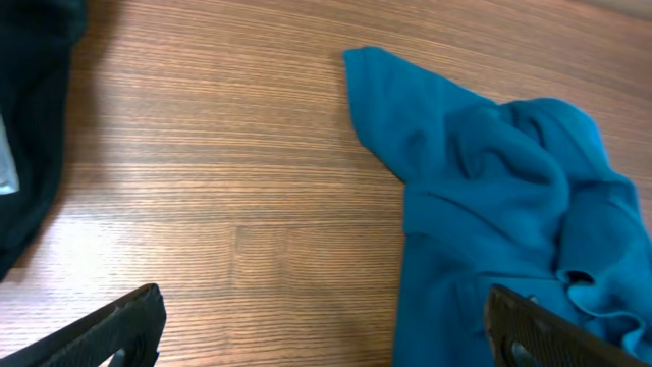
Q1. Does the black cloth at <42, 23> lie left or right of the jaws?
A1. Looks like left.

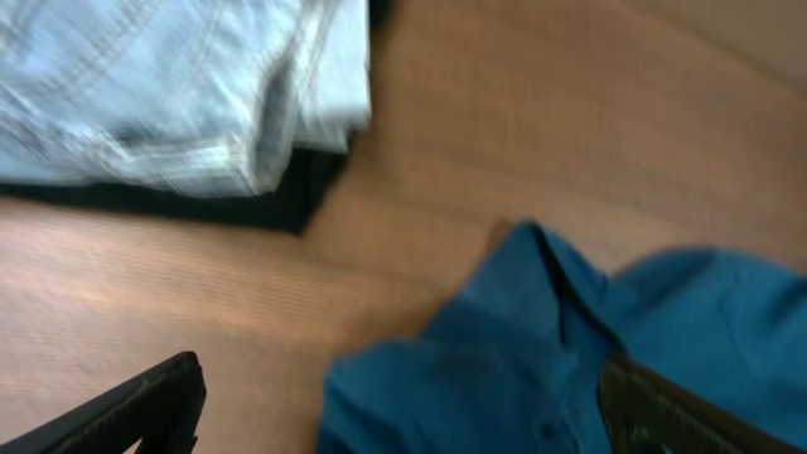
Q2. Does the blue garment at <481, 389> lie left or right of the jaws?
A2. Looks like right.

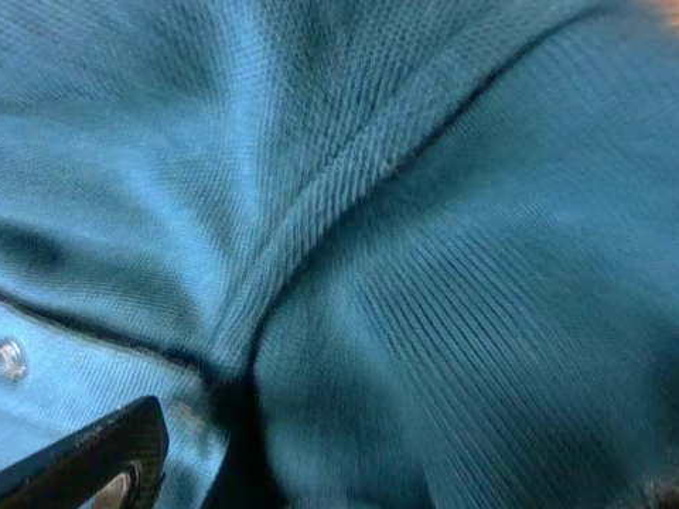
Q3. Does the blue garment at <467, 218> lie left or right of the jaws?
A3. Looks like right.

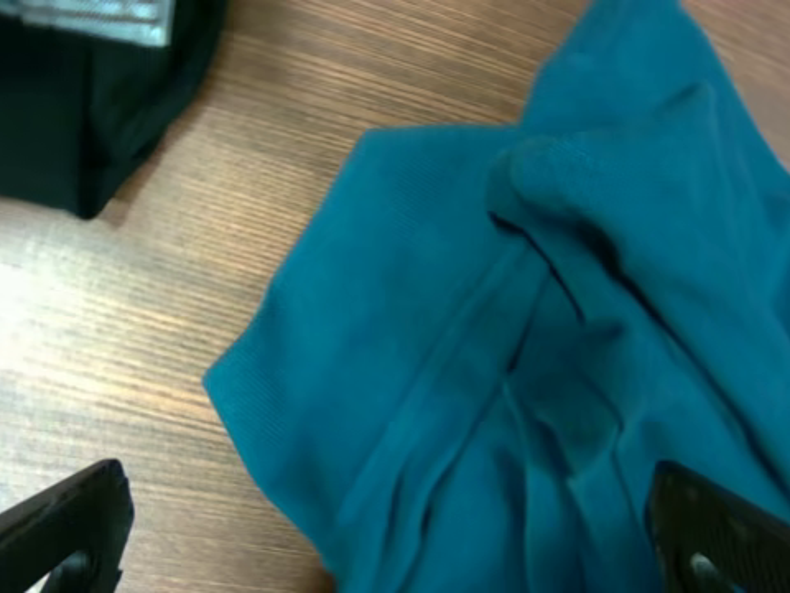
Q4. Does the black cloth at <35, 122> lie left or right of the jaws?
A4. Looks like left.

